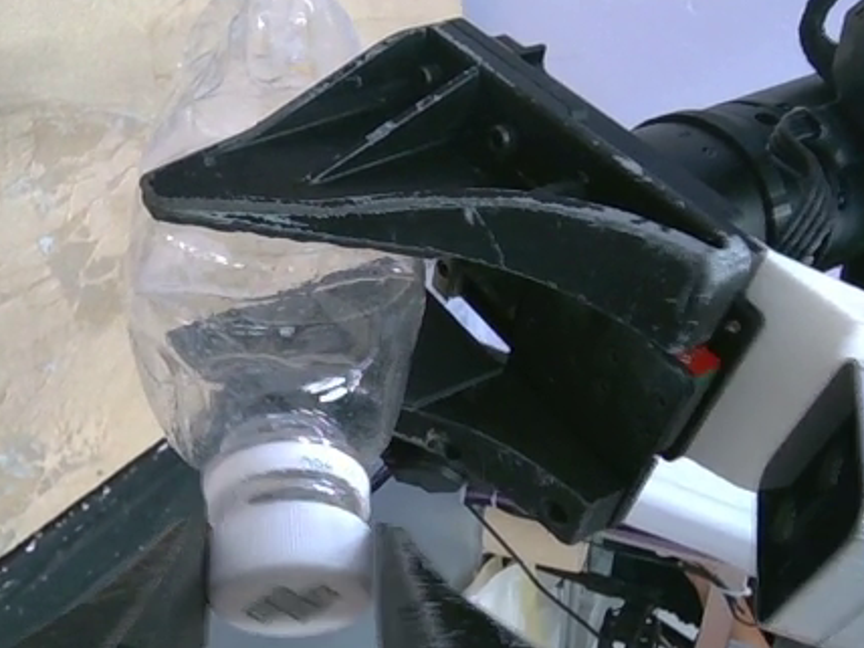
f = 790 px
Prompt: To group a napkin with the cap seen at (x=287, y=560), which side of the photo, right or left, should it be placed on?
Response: left

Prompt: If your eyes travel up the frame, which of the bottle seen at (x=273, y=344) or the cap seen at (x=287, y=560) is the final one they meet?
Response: the bottle

